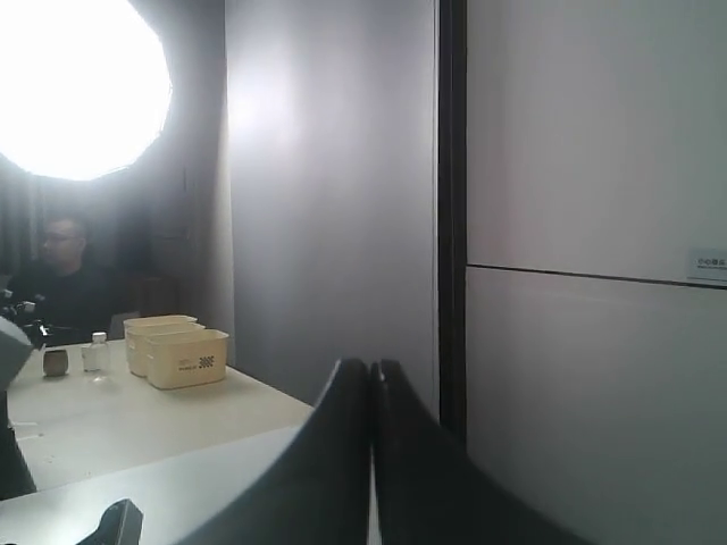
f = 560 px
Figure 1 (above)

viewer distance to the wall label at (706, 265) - 1.15 m
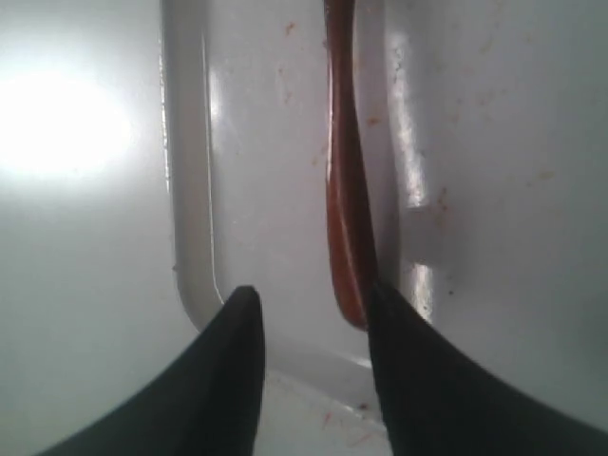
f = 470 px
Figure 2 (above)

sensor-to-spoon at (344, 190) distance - 0.14 m
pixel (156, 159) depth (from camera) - 0.22 m
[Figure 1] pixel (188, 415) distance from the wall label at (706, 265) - 1.30 m
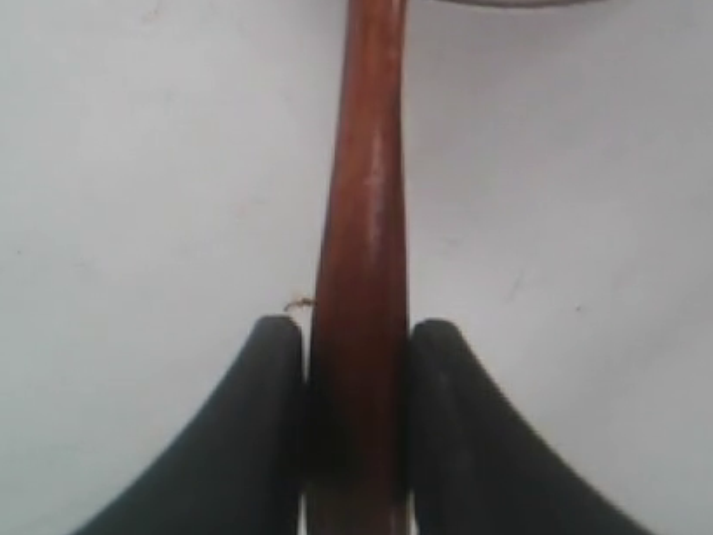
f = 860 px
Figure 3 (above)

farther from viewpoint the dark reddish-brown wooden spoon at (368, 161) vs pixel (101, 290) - pixel (101, 290)
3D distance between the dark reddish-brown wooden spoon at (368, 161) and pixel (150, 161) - 0.09 m
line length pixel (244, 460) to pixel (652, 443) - 0.23 m
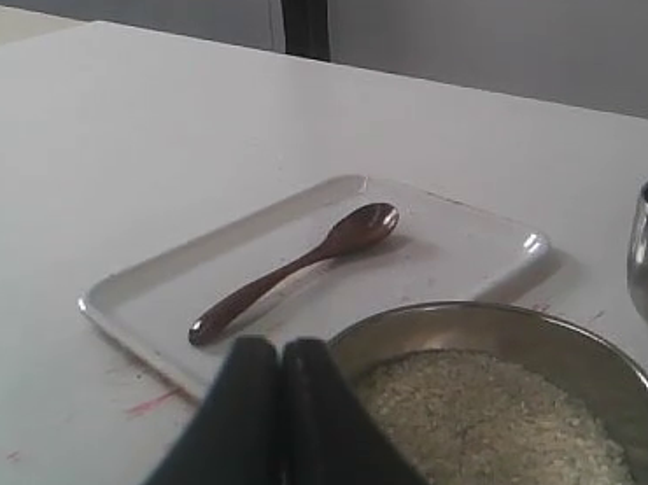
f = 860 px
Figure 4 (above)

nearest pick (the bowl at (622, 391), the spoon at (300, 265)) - the bowl
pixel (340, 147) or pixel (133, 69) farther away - pixel (133, 69)
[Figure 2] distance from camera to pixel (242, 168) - 0.18 m
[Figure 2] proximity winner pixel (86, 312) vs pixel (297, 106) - pixel (297, 106)
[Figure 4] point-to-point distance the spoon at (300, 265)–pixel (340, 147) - 0.25 m
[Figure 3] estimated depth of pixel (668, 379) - 0.28 m
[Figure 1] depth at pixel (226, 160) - 2.70 m
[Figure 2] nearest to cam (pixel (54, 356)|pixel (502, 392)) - pixel (502, 392)
